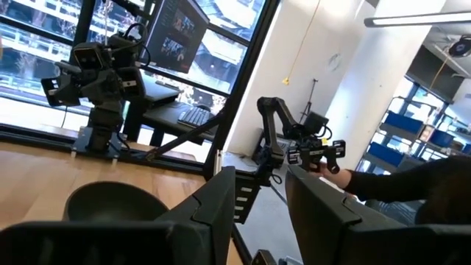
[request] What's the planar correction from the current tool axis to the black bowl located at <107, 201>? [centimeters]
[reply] left 21.4 cm, down 16.6 cm
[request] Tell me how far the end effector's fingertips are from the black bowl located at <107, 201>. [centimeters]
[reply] 34.4 cm
